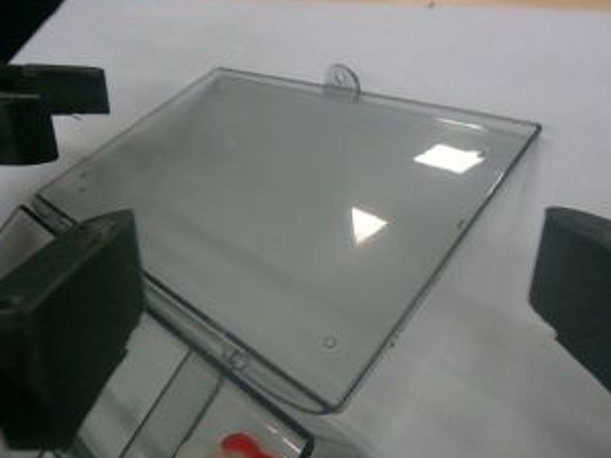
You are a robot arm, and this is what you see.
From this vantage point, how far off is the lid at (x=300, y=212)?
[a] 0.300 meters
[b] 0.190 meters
b
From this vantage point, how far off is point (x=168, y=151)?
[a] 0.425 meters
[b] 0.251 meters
b
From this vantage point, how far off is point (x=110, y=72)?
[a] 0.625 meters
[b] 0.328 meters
b
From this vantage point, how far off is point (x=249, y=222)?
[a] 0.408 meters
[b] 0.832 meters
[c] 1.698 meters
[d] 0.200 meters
d
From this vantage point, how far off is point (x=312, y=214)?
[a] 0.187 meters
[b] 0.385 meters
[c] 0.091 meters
a
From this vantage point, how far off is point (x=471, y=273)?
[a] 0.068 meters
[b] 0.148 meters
b
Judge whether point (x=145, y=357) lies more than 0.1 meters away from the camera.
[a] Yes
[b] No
a
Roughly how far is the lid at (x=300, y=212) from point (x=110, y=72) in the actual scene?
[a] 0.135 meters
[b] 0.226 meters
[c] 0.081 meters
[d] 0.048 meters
b
